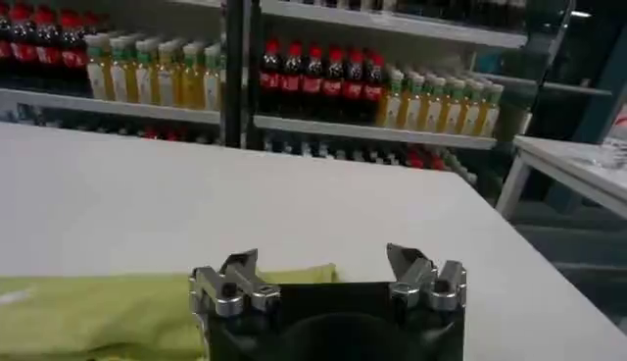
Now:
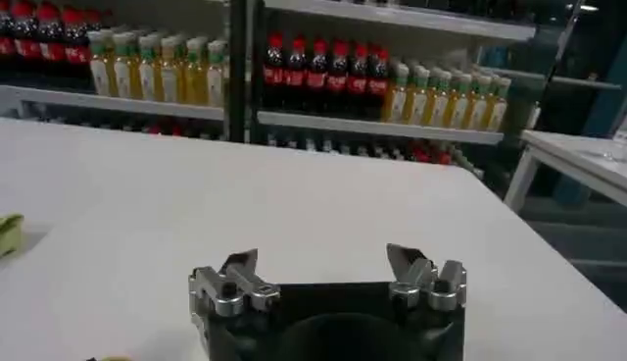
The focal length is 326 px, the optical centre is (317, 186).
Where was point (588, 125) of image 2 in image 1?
[579, 131]
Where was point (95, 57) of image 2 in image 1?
[92, 61]
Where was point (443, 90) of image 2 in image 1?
[437, 96]
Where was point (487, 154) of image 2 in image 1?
[480, 159]
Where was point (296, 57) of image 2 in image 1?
[292, 62]
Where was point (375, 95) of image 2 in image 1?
[370, 100]
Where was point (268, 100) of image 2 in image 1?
[265, 104]
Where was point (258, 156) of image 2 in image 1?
[254, 160]
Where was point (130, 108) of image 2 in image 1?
[126, 111]
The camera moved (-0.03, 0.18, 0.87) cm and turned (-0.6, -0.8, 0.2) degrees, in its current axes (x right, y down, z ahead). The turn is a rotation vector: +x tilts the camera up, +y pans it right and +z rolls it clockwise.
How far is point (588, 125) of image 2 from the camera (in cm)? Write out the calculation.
Same point in image 1: (579, 131)
Lens distortion: small
With the camera's turn undone = (579, 131) rotated by (0.6, 0.8, -0.2) degrees = (587, 126)
Shift in x = 587 - 588 = -1 px, too small to triangulate
Depth ≈ 201.0 cm
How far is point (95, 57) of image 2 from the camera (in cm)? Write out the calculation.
Same point in image 1: (92, 61)
Lens distortion: small
With the camera's turn undone = (92, 61) rotated by (0.6, 0.8, -0.2) degrees = (97, 59)
Shift in x = 97 - 95 = 2 px, too small to triangulate
Depth ≈ 102.5 cm
